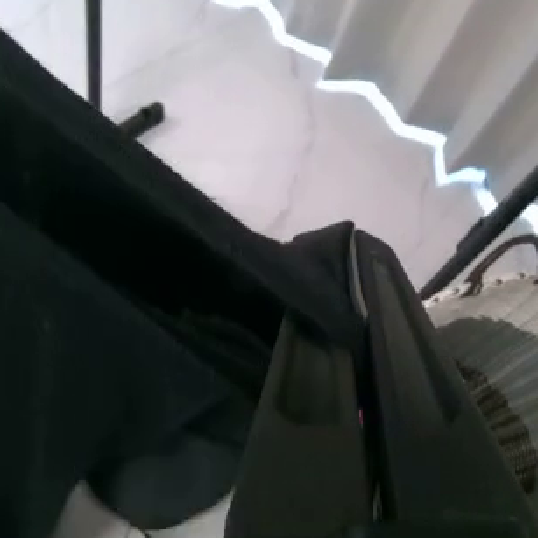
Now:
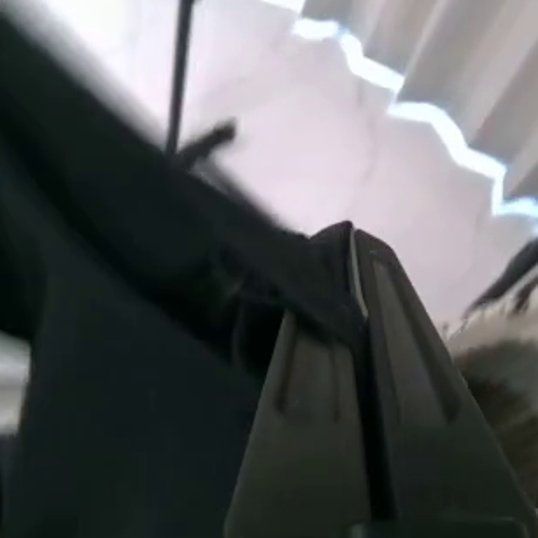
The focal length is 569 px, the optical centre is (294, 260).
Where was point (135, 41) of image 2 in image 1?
[45, 14]
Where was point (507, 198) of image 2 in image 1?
[450, 168]
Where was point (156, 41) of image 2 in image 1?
[68, 14]
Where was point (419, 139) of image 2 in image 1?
[355, 110]
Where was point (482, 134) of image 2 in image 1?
[418, 107]
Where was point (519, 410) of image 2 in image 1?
[475, 386]
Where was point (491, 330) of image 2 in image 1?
[446, 310]
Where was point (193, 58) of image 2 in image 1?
[111, 32]
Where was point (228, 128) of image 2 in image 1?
[155, 110]
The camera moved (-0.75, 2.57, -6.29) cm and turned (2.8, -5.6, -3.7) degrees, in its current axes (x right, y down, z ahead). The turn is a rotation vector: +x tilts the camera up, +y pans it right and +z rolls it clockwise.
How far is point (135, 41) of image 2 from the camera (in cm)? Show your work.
Same point in image 1: (45, 14)
Lens distortion: small
With the camera's turn undone = (45, 14) rotated by (-2.8, 5.6, 3.7) degrees = (127, 41)
Parallax in x = 127 - 135 = -8 px, too small to triangulate
Depth ≈ 151.2 cm
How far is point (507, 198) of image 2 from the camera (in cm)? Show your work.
Same point in image 1: (450, 168)
Lens distortion: small
With the camera's turn undone = (450, 168) rotated by (-2.8, 5.6, 3.7) degrees = (515, 206)
Parallax in x = 515 - 507 = 8 px, too small to triangulate
Depth ≈ 145.8 cm
